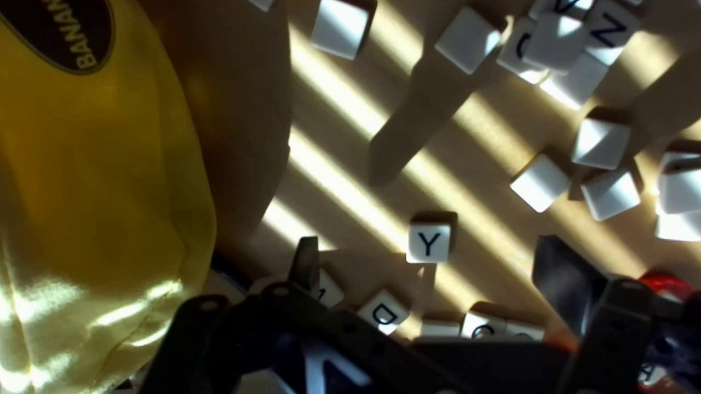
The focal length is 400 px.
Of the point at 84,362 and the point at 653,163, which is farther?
the point at 653,163

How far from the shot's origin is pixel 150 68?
14.7cm

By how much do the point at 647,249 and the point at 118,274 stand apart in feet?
0.709

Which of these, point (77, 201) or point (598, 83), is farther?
point (598, 83)

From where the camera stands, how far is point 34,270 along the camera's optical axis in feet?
0.397

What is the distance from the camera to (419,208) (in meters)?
0.180

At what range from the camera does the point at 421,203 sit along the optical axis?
0.180 m

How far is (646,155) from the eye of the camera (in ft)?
0.549

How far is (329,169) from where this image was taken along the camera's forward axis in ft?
0.582

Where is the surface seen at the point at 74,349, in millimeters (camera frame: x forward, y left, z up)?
(139, 97, -52)

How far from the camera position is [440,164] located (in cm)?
17.4

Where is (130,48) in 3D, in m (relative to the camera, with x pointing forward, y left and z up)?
(0.142, 0.079, 0.054)

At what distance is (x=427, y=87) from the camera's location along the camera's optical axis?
16.4 cm

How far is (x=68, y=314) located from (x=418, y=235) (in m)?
0.133

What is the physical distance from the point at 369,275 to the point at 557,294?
82 millimetres

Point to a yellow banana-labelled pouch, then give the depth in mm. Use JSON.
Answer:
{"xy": [104, 186], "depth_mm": 138}

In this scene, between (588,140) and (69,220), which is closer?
(69,220)

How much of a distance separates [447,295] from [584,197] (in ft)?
0.245
